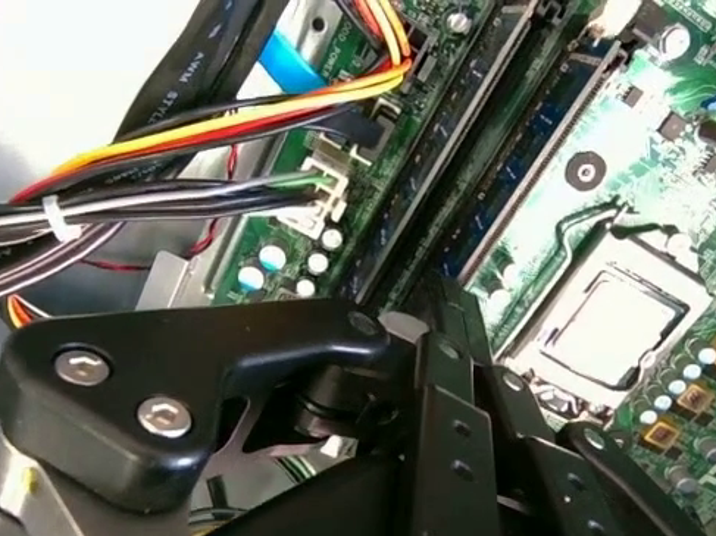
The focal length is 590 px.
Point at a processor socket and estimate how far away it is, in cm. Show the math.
Position in the image: (627, 301)
Endpoints: (557, 388), (665, 254)
Apparent size = sqrt((665 - 557)**2 + (388 - 254)**2) = 172 px
Physical size ~ 5.5 cm
Depth = focal length * physical size / apparent size = 590 * 5.5 / 172 = 18.9 cm
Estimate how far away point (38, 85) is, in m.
0.17
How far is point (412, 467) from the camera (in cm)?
8.3
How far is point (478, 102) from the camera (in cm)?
14.3
